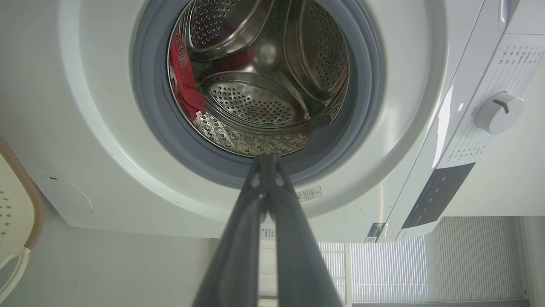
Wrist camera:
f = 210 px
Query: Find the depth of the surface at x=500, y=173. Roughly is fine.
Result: It's about 0.38 m away.
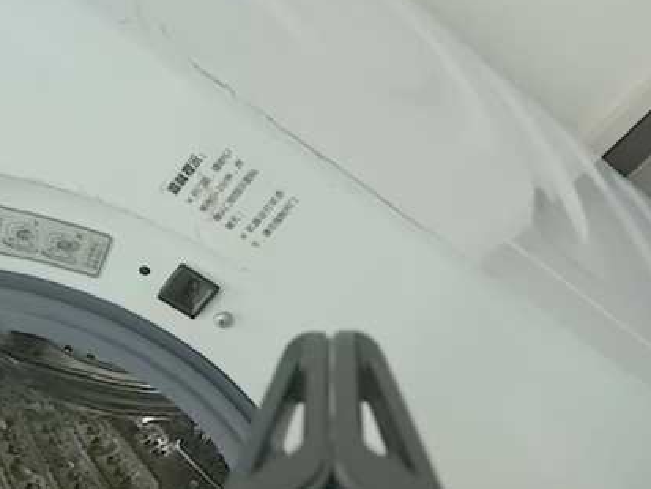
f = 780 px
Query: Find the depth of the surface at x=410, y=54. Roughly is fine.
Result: It's about 0.59 m away.
